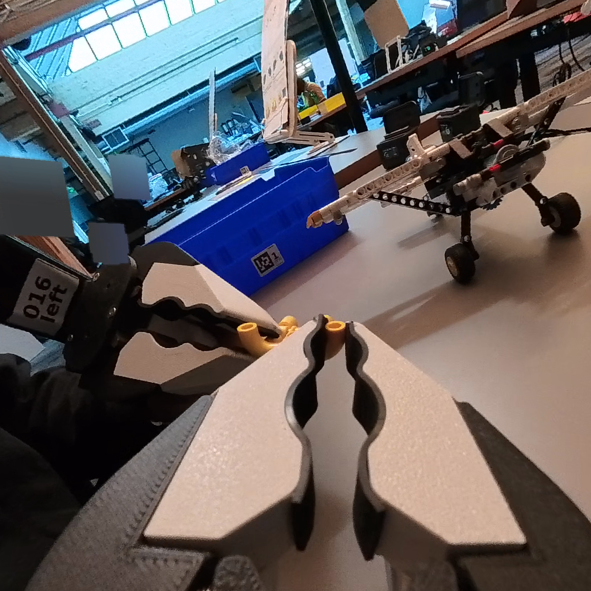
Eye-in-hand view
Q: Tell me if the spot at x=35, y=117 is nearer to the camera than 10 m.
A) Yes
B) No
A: A) Yes
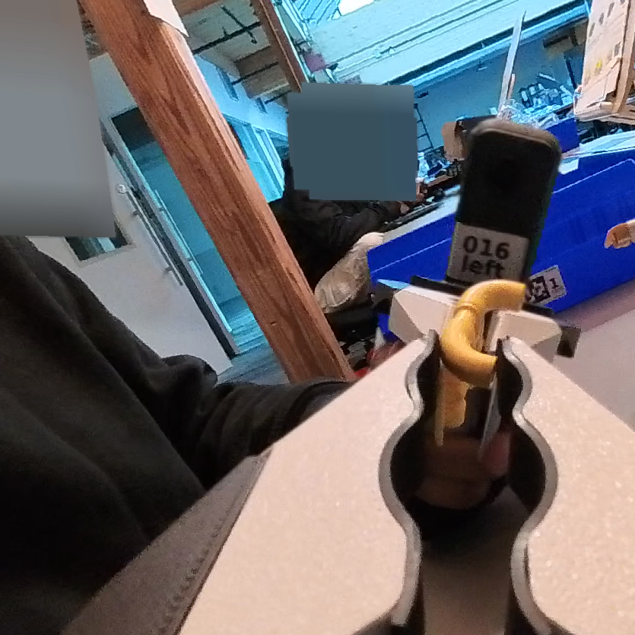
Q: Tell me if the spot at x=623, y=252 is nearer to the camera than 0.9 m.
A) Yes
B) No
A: A) Yes
